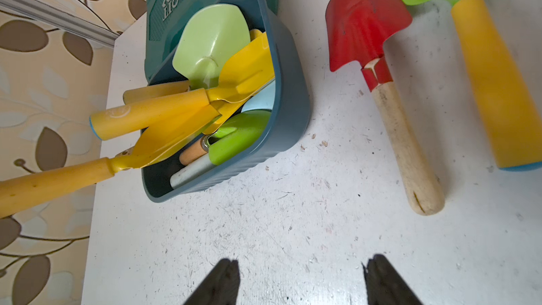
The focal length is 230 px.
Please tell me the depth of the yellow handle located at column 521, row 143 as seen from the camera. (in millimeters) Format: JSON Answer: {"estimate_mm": 125}
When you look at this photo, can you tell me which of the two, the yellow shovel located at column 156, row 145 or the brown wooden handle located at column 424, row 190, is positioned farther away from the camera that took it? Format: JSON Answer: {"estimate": "yellow shovel"}
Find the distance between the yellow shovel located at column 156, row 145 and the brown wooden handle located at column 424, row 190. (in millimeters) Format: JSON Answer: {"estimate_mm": 225}
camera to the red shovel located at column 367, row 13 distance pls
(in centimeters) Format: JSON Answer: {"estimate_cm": 18.3}
